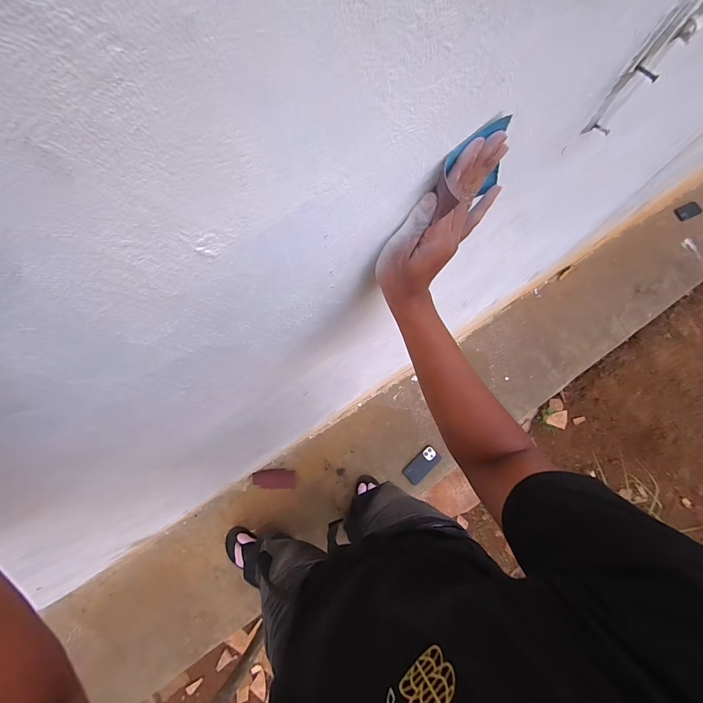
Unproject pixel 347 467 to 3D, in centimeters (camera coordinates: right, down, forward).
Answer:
(-1.7, 50.2, 146.6)

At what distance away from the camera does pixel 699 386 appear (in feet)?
6.792

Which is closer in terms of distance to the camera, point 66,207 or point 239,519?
point 66,207

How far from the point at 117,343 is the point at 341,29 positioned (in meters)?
0.230

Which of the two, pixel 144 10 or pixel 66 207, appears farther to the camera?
pixel 66 207

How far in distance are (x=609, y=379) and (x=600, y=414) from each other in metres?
0.207

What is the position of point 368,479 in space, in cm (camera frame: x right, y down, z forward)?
(7.0, 54.2, 142.7)

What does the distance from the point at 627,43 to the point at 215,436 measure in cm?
70.6

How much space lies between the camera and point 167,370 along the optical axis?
12.02 inches

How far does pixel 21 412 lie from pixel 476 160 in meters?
0.395

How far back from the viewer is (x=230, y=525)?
4.506 feet

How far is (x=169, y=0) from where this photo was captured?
111 millimetres

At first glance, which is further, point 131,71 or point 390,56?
point 390,56

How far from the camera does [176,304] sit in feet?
0.778

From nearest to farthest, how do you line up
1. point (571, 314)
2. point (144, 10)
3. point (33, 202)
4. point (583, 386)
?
point (144, 10)
point (33, 202)
point (571, 314)
point (583, 386)

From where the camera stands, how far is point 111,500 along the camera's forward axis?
0.554 metres

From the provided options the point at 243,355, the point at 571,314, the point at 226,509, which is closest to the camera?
the point at 243,355

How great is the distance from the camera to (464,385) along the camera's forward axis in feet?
1.327

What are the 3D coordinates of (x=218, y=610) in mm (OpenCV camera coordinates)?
(-526, 1026, 1335)

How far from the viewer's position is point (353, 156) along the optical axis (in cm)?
21.9

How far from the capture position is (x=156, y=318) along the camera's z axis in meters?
0.238

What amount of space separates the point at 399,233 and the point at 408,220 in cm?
1.4

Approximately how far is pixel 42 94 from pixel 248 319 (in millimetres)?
210
